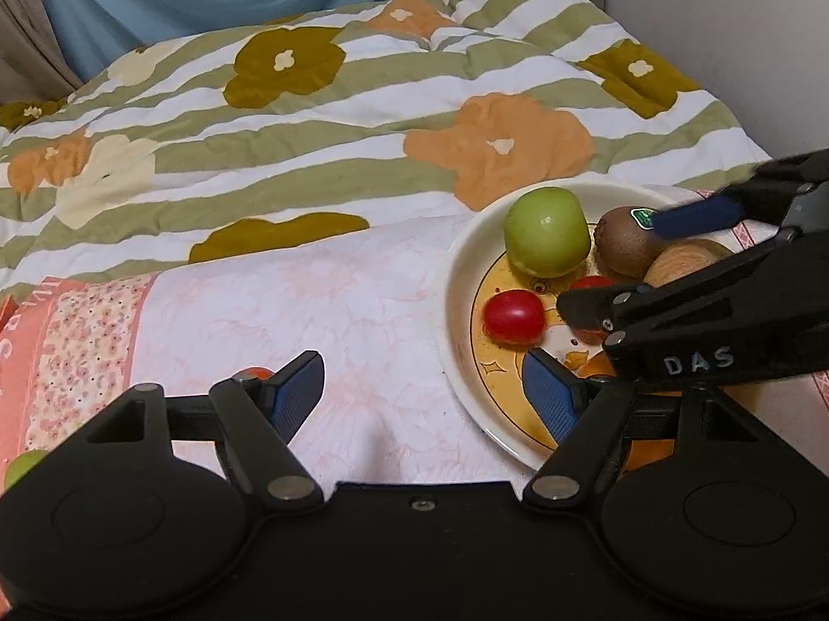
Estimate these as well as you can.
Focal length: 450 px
(1) Teleop here, how wide is the green fruit near <546, 228> so I can set the jaws? Roughly is fine.
Solution: approximately 2 inches
(2) How much distance separates the camera from the kiwi near <627, 247>? Roughly is fine.
Solution: approximately 10 inches
(3) What depth does the camera see the green fruit near <546, 228> at? Roughly is fine.
Solution: approximately 10 inches
